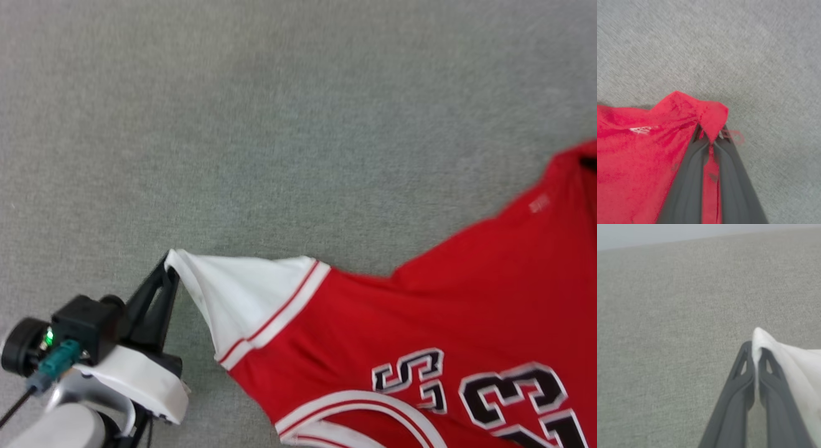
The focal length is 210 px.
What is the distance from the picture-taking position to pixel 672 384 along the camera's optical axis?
0.180m

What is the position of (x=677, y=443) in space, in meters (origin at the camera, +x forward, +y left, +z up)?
(0.151, 0.021, -0.075)

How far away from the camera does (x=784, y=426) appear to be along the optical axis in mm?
59

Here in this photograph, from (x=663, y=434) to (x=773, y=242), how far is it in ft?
0.963

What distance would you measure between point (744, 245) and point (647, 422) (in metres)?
0.273

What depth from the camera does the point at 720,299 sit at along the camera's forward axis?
0.235m

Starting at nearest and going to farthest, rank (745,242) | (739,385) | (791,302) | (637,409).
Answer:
(739,385) < (637,409) < (791,302) < (745,242)

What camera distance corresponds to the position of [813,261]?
25.3cm

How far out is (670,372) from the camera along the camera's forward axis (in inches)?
7.38

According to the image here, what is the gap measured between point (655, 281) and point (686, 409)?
17.8cm

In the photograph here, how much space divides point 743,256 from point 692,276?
79 mm

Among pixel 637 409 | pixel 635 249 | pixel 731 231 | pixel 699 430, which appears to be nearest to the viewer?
pixel 699 430

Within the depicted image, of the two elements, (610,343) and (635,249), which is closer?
(610,343)

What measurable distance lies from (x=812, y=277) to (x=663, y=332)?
185 mm

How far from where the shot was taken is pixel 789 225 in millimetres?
499

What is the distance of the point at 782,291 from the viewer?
0.224 meters

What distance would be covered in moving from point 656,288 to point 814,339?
0.195 m

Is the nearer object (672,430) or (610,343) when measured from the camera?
(672,430)

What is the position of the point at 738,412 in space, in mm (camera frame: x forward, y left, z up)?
(67, -9, -25)

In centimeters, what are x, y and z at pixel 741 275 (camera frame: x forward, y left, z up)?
(25.9, -4.0, 7.8)

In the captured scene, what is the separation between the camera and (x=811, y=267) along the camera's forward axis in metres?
0.243

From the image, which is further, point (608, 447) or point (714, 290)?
point (714, 290)

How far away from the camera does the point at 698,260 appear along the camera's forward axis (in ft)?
0.997
